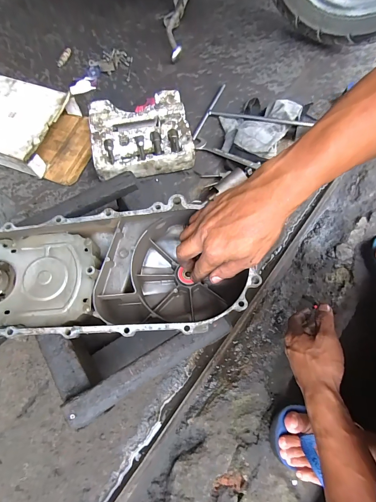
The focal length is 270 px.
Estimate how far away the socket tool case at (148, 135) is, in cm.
61.5
